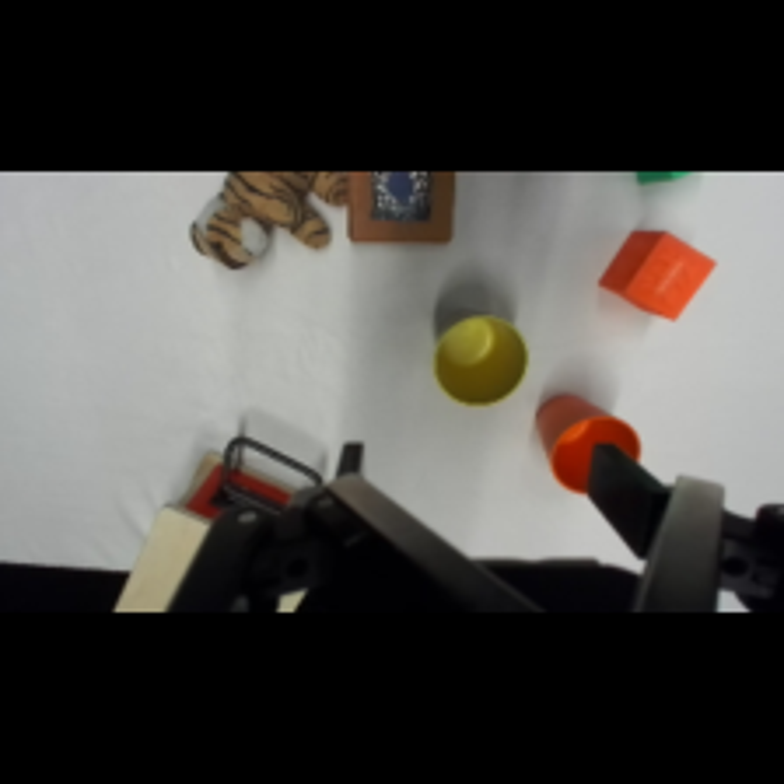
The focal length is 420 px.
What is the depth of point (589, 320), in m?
0.423
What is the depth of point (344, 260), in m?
0.405
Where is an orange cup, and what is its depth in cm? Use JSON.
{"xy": [568, 428], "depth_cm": 38.1}
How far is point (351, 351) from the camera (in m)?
0.435
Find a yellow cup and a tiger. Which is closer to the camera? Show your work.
Yellow cup: pixel (481, 362), depth ≈ 42.8 cm
Tiger: pixel (232, 229), depth ≈ 35.0 cm
Comparison: 35.0 < 42.8
Closer: tiger
